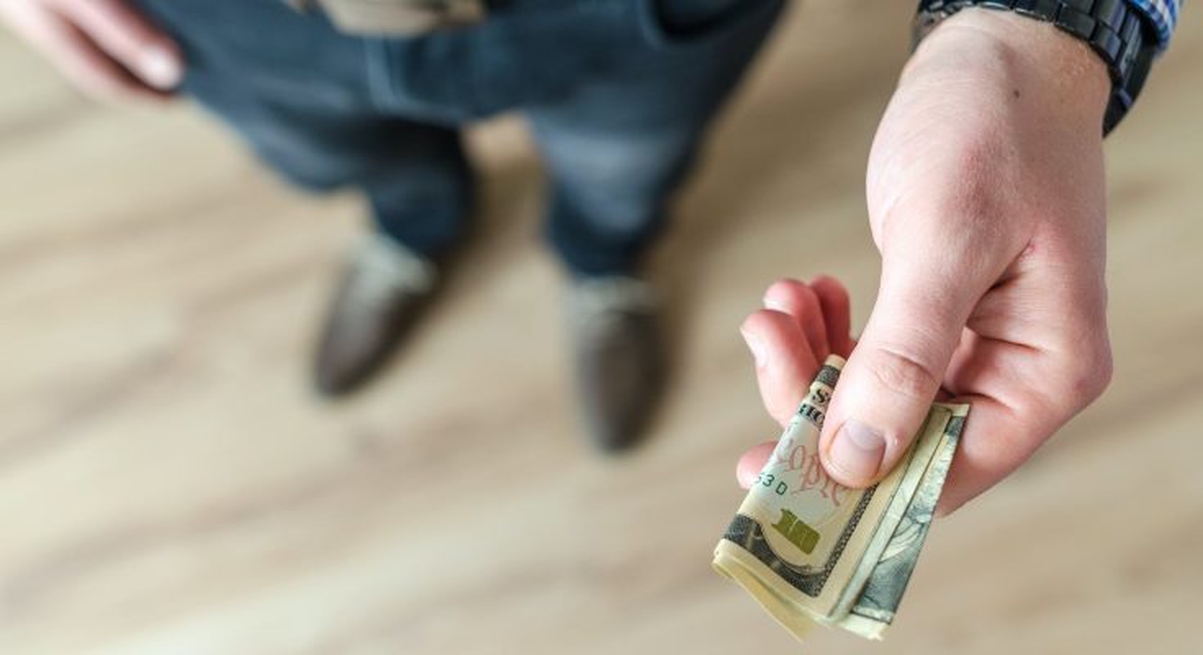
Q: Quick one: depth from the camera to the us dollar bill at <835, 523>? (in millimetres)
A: 473 millimeters.
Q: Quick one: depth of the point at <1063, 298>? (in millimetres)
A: 454 millimeters.
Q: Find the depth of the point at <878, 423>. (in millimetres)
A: 453 millimeters.
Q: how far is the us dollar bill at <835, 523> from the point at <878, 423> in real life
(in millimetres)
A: 40 millimeters.
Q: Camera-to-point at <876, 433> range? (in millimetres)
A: 456 millimeters.
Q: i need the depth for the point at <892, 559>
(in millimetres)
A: 469 millimeters.
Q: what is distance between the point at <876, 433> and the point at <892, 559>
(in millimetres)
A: 44 millimeters.
